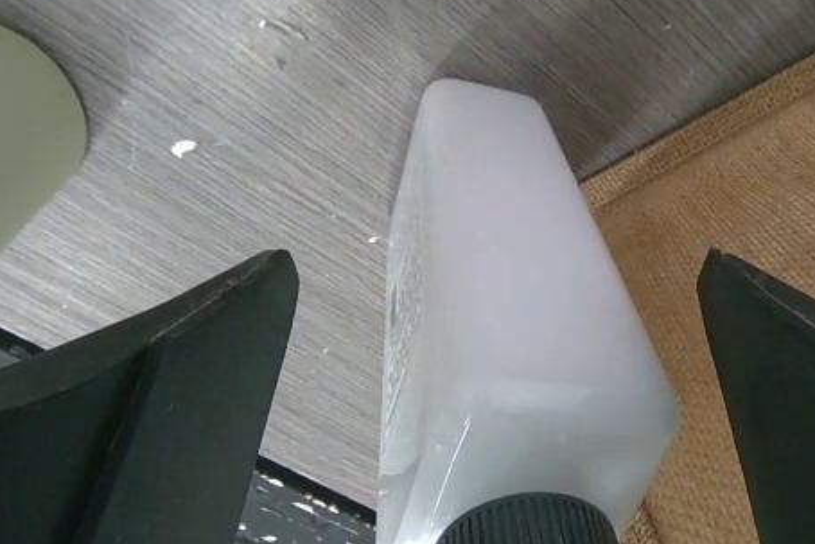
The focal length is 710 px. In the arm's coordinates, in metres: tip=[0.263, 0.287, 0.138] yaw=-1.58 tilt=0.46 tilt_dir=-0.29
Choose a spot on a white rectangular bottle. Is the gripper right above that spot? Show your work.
White rectangular bottle: pixel (525, 381)
Spot straight below the gripper: (495, 266)
Error right in the image ≈ 0.001 m
Error up in the image ≈ -0.004 m
Image right, in the arm's axes = (cos(yaw), sin(yaw)) = (cos(-1.58), sin(-1.58)) = (-0.009, -1.000)
Image up, in the arm's axes = (-sin(yaw), cos(yaw)) = (1.000, -0.009)
Move = error right × image right + error up × image up = 0.001 × (-0.009, -1.000) + (-0.004) × (1.000, -0.009) = (-0.004, -0.001) m
New position = tip + move = (0.263, 0.287) + (-0.004, -0.001) = (0.259, 0.286) m
Length of the move = √((-0.004)² + (-0.001)²) = 0.004 m
Lined up (within 0.02 m)? 0.004 < 0.02, so yes
